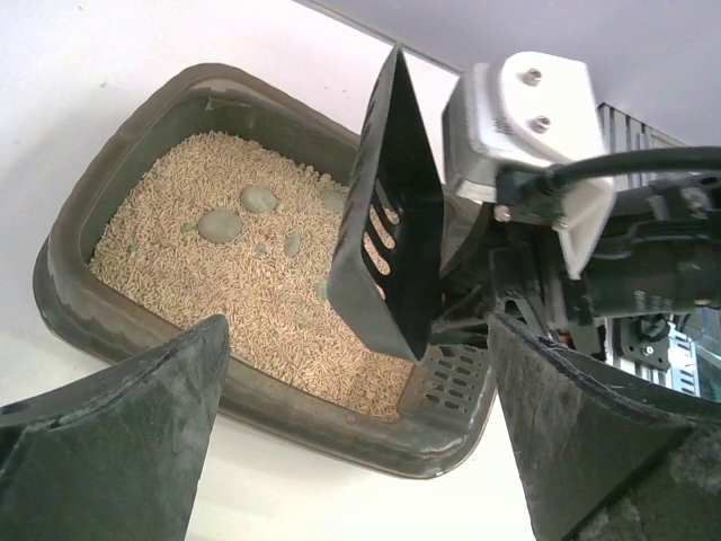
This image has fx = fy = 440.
1. how far away is the spot at (386, 446) from the black slotted scoop at (388, 224)
15.3 cm.
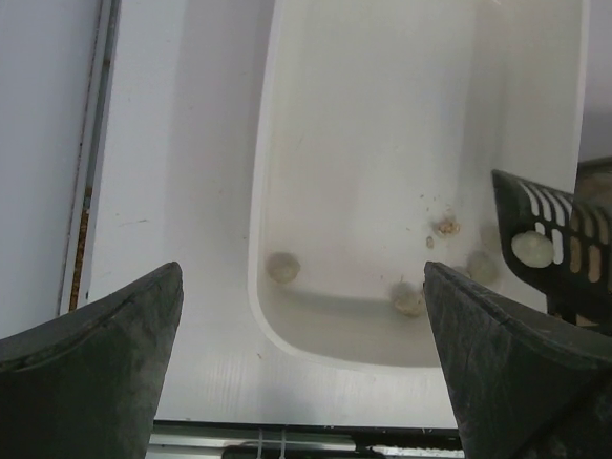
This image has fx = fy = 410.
2. how far away is the spot at (147, 63) from the tub at (317, 126)
20.0 cm.
